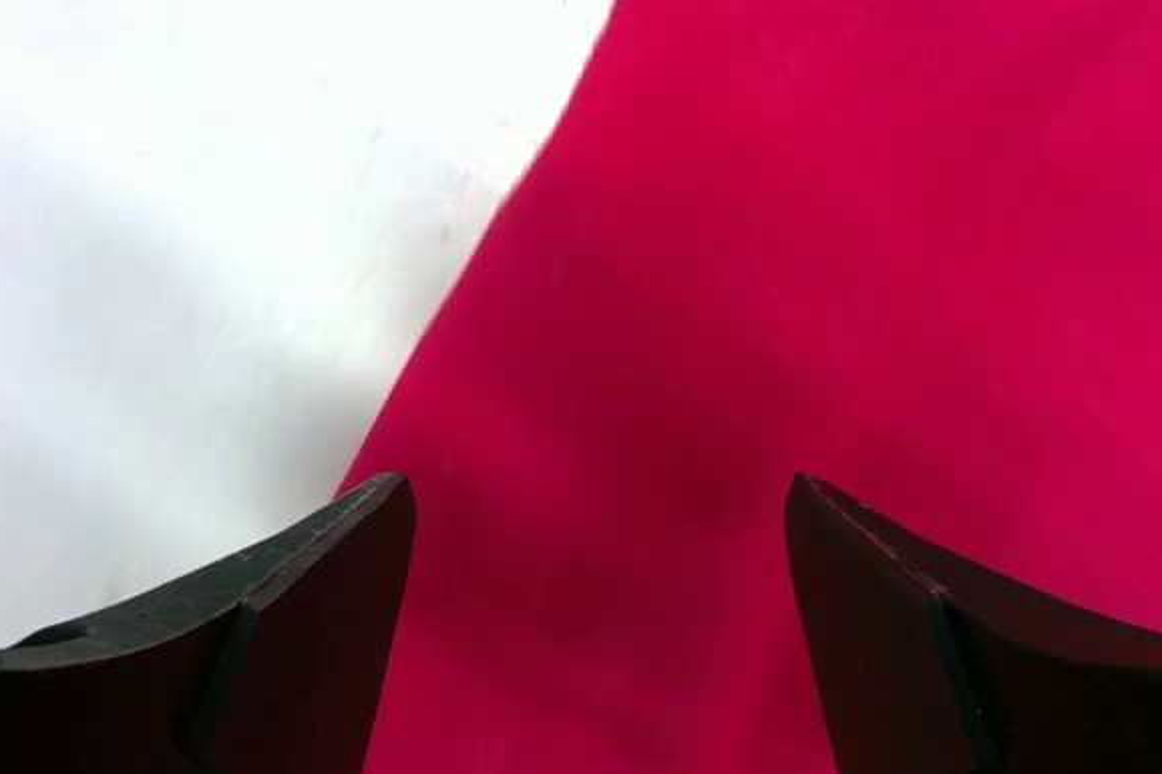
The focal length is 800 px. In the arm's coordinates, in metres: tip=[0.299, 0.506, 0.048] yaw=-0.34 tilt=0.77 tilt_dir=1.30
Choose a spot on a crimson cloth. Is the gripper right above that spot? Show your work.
Crimson cloth: pixel (875, 214)
Going straight down, the gripper lands at: (605, 463)
Gap right in the picture ~ 0.058 m
Gap up in the picture ~ 0.055 m
Picture right, in the arm's axes = (cos(yaw), sin(yaw)) = (cos(-0.34), sin(-0.34)) = (0.943, -0.333)
Picture up, in the arm's axes = (-sin(yaw), cos(yaw)) = (0.333, 0.943)
Move = gap right * picture right + gap up * picture up = 0.058 * (0.943, -0.333) + 0.055 * (0.333, 0.943) = (0.073, 0.033) m
Target = tip + move = (0.299, 0.506) + (0.073, 0.033) = (0.372, 0.539) m
Length of the move = sqrt(0.073**2 + 0.033**2) = 0.080 m
Lined up (within 0.02 m)? 0.080 >= 0.02, so no
